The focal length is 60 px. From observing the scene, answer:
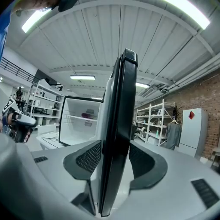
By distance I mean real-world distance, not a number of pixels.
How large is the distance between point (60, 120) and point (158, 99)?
4412 mm

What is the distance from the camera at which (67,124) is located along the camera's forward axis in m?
0.61

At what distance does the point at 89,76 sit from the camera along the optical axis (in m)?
2.44

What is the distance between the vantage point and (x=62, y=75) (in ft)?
9.88

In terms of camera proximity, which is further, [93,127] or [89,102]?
[93,127]

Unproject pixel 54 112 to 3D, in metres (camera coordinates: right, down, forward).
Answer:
(-3.519, 0.154, 3.469)

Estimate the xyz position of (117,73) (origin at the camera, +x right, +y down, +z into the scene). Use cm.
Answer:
(1.3, -6.6, 10.7)

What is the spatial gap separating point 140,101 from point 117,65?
16.663 feet

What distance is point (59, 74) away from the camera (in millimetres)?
2828

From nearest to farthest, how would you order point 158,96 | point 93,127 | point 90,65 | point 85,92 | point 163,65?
point 93,127 < point 163,65 < point 90,65 < point 158,96 < point 85,92

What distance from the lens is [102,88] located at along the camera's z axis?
421.8 cm

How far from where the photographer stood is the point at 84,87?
4.35 m

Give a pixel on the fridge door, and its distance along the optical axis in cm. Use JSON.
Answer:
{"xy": [121, 128], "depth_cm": 9.9}

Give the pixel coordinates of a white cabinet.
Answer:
(191, 128)

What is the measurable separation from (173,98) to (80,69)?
411.9cm

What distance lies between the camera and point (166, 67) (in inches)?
57.65

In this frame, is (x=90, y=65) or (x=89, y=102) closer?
(x=89, y=102)

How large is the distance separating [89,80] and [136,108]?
3.90 meters

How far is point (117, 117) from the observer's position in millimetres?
100
